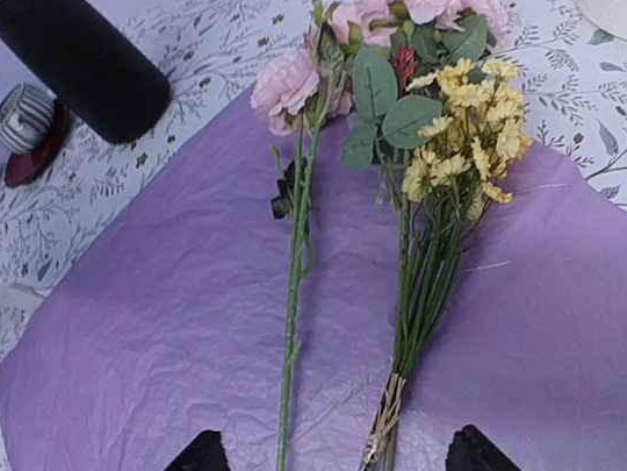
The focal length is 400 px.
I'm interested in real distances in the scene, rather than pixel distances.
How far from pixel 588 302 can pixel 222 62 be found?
400 millimetres

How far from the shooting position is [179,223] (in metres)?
0.315

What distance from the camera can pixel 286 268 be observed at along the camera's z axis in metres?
0.262

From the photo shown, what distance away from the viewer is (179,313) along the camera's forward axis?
278 mm

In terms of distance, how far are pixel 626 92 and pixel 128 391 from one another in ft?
1.476

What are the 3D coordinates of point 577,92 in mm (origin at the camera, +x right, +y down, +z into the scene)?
(198, -110, 239)

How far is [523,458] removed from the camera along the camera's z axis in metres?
0.165

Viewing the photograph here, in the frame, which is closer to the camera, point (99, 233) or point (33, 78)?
point (99, 233)

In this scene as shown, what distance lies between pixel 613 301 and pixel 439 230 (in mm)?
115

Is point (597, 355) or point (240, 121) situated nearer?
point (597, 355)

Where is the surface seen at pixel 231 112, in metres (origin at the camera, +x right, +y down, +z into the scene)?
(-0.076, -0.114, 0.349)

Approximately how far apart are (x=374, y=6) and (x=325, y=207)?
15.1 cm

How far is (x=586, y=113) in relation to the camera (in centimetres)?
23.0

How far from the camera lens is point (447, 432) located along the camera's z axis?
0.186m

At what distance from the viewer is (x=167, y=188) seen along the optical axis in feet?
1.109

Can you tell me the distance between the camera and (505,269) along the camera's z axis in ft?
0.695

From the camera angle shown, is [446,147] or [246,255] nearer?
[446,147]

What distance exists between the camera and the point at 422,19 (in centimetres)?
23.1

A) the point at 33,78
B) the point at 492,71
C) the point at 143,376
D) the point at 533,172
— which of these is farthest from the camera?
the point at 33,78

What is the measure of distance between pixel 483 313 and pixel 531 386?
0.166ft

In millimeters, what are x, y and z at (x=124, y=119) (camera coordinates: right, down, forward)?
(-193, -119, 361)

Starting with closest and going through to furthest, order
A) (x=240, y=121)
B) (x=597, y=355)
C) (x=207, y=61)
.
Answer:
(x=597, y=355), (x=240, y=121), (x=207, y=61)

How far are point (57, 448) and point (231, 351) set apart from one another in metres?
0.212
